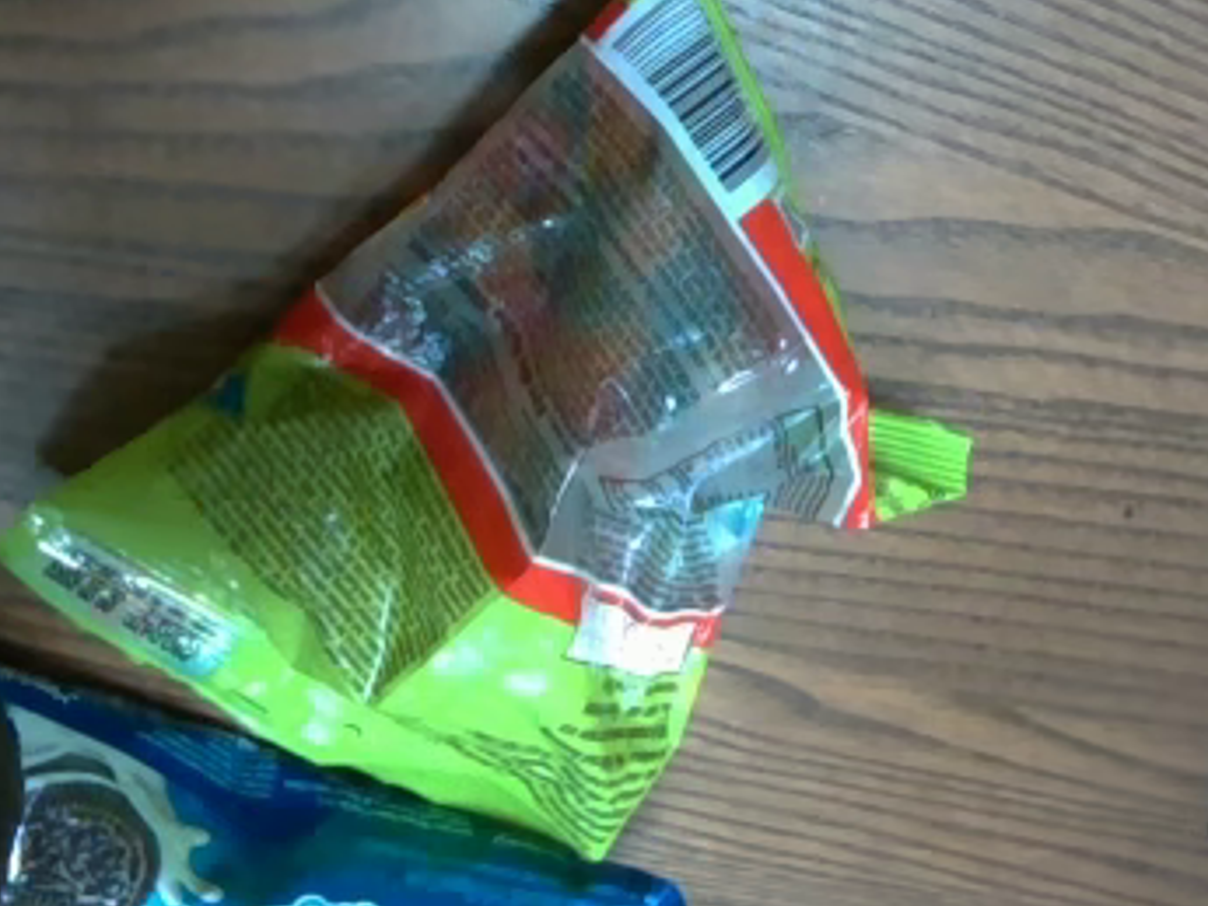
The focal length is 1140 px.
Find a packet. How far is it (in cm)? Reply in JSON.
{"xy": [211, 848], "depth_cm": 22.2}
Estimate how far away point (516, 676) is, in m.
0.203
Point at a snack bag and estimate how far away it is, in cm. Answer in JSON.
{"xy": [411, 543], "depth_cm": 20.3}
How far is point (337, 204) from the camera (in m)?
0.216
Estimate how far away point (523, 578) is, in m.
0.192
